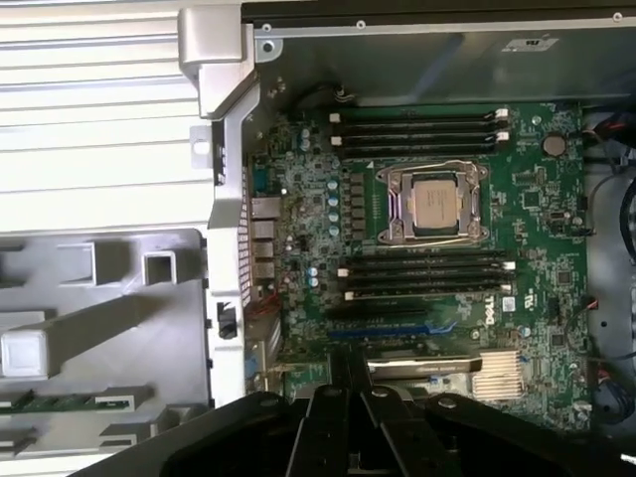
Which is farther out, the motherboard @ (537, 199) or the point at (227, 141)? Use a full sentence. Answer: Of the two, the motherboard @ (537, 199) and the point at (227, 141), the farther is the motherboard @ (537, 199).
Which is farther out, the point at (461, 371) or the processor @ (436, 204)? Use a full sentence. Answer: Of the two, the point at (461, 371) and the processor @ (436, 204), the farther is the processor @ (436, 204).
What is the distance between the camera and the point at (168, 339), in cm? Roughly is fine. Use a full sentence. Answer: The range from the camera to the point at (168, 339) is 37 centimetres.
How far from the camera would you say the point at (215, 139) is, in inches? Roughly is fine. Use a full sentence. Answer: The camera is separated from the point at (215, 139) by 9 inches.
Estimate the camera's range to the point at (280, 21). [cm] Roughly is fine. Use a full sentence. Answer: Relative to the camera, the point at (280, 21) sits at a depth of 21 centimetres.
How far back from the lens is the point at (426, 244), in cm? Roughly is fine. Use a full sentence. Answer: The point at (426, 244) lies at roughly 35 centimetres from the camera.
